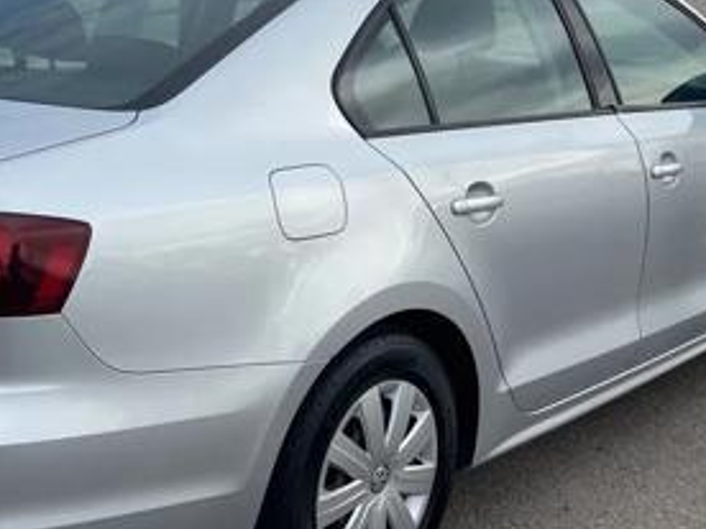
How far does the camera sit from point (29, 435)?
2223 millimetres

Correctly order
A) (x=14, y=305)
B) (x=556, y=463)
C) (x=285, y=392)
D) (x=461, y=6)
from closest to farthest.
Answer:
1. (x=14, y=305)
2. (x=285, y=392)
3. (x=461, y=6)
4. (x=556, y=463)

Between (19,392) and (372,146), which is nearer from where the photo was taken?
(19,392)

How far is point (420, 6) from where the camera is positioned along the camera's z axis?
322 centimetres

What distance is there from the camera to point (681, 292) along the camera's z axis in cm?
410

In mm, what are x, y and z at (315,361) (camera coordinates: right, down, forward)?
(-83, 208, 2659)

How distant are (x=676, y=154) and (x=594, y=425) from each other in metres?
1.02

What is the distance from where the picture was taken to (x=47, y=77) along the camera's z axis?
109 inches

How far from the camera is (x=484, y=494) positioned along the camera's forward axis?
3.83m

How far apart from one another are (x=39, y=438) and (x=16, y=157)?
0.53 m

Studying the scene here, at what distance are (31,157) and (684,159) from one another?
7.80 feet

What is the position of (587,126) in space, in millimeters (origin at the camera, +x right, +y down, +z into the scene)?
(669, -402, 3612)

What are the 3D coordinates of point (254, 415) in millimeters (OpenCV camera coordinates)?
(-207, 313, 2563)

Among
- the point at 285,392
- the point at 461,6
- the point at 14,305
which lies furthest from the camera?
the point at 461,6

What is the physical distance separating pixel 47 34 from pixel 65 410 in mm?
1177

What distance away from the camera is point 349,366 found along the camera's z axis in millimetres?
2778

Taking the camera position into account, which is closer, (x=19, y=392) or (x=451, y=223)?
(x=19, y=392)

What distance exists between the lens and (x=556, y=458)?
4111 mm

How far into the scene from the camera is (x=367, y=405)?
288 cm

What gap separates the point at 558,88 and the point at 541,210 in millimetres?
479

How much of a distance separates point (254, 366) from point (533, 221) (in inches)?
42.2

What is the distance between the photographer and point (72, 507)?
232 cm

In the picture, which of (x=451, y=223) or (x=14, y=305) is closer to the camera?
(x=14, y=305)
